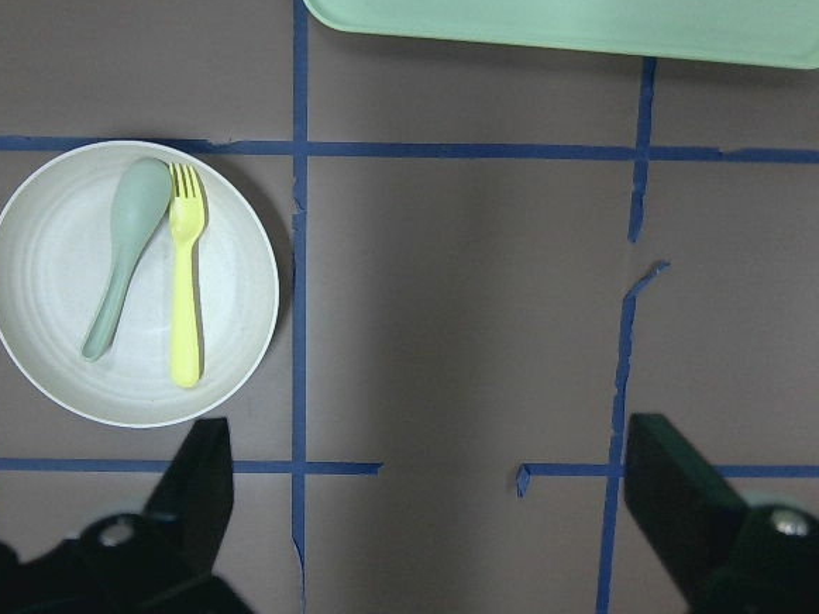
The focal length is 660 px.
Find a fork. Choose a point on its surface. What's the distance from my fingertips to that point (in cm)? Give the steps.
Where the fingertips would meet: pixel (426, 433), depth ≈ 15.9 cm
Fork: pixel (188, 204), depth ≈ 45.1 cm
Forward = object depth − fingertip depth = 45.1 − 15.9 = 29.2 cm
Right of the fingertips ≈ -14.2 cm
Down from the fingertips ≈ -8.6 cm
Distance = √(forward² + right² + down²) = √(29.2² + (-14.2)² + (-8.6)²) = 33.6 cm
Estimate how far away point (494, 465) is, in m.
0.498
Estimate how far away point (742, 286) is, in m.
0.477
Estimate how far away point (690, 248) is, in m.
0.472
